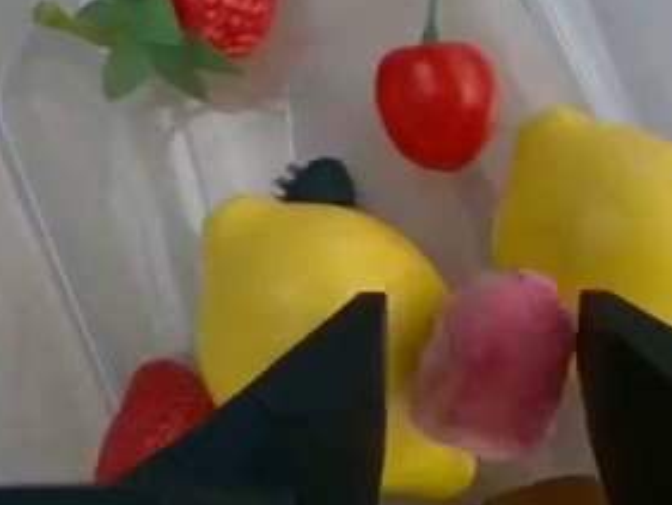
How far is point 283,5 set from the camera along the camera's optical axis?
162mm

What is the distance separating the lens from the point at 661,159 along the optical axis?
0.119m

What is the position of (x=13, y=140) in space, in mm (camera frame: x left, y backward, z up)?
(67, -168, 24)

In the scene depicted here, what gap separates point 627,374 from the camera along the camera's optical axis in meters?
0.083

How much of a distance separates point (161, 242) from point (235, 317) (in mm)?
46

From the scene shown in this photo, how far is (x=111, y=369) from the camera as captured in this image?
16.5 centimetres

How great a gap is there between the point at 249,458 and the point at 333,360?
0.021m

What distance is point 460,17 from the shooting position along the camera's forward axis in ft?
0.523

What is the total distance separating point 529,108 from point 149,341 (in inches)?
3.60

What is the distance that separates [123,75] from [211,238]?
4.2cm

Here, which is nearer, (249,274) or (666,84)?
(249,274)

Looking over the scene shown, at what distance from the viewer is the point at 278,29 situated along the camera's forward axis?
16.2 cm

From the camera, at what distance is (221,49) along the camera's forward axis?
0.462 feet

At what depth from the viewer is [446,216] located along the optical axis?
159mm

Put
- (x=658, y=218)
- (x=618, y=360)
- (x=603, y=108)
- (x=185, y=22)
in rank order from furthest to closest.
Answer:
(x=603, y=108) → (x=185, y=22) → (x=658, y=218) → (x=618, y=360)

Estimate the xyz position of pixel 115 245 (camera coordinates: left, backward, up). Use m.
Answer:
(0.045, -0.165, 0.002)

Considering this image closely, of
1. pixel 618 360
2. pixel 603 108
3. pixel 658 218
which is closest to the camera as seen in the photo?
pixel 618 360

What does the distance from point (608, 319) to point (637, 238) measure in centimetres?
2.9

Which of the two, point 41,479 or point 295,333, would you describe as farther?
point 41,479

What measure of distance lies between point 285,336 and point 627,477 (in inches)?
2.13

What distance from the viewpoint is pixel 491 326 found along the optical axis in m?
0.097

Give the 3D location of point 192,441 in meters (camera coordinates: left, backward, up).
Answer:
(0.012, -0.069, -0.016)

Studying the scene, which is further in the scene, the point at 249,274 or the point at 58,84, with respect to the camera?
the point at 58,84
